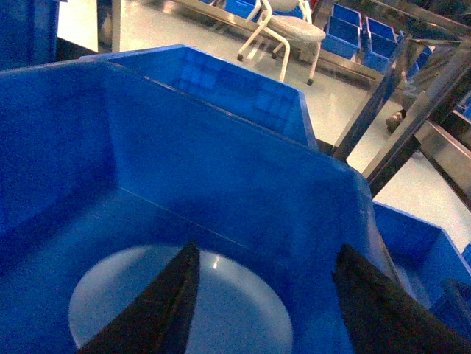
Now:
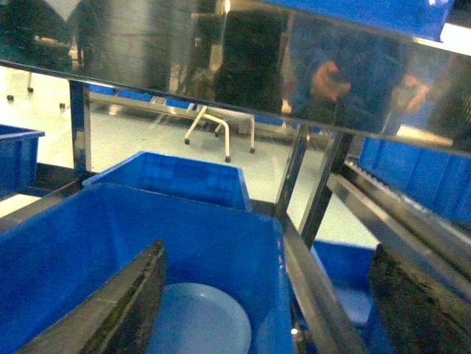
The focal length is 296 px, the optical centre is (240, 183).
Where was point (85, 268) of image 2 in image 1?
[68, 181]
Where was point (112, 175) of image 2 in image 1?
[133, 61]
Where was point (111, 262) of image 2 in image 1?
[110, 178]
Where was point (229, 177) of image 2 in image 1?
[284, 101]
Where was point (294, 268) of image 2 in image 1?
hidden
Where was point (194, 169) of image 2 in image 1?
[244, 82]
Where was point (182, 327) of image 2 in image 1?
hidden
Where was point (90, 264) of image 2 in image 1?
[77, 176]
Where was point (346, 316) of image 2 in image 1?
hidden
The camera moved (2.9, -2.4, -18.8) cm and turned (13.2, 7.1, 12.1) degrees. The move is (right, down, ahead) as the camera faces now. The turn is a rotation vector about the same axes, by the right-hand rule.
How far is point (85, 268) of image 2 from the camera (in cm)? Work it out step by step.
Match in image 1: (68, 181)
Lens distortion: small
Corrected for the turn = (68, 181) rotated by (-13.2, -7.1, -12.1) degrees = (18, 299)
Parallax in x = 18 - 85 = -67 px
Pixels from centre = 18 - 240 = -222 px
Depth = (focal length · move right - pixels from centre · move ahead) / parallax = (296 · 2.9 - (-222) · (-18.8)) / (-67) = (858.4 - 4173.6) / (-67) = -3315.2 / (-67) = 49.5 cm
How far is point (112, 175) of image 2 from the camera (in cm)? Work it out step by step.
Match in image 1: (133, 61)
Lens distortion: small
Corrected for the turn = (133, 61) rotated by (-13.2, -7.1, -12.1) degrees = (81, 158)
Parallax in x = 81 - 112 = -31 px
Pixels from centre = 81 - 240 = -159 px
Depth = (focal length · move right - pixels from centre · move ahead) / parallax = (296 · 2.9 - (-159) · (-18.8)) / (-31) = (858.4 - 2989.2) / (-31) = -2130.8 / (-31) = 68.7 cm
